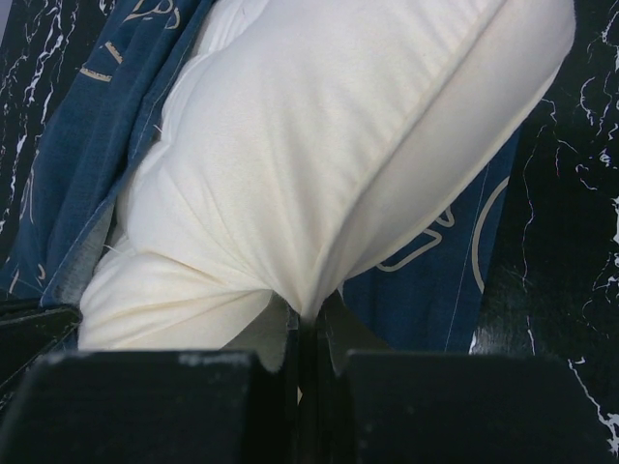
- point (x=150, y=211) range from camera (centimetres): 16
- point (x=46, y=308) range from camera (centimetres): 19
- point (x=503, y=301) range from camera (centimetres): 29
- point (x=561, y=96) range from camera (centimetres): 30
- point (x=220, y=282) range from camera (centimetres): 13
